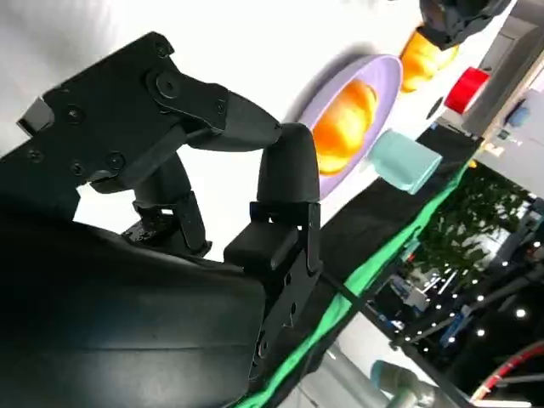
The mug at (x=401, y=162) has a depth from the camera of 52.9 centimeters.
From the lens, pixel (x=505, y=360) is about 460.4 centimeters away.
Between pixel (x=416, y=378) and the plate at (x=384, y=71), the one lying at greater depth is pixel (x=416, y=378).
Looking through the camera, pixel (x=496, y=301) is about 484.5 centimeters away.
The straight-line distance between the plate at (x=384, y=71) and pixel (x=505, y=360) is 575.3 centimeters.
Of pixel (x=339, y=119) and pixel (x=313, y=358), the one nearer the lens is pixel (x=339, y=119).
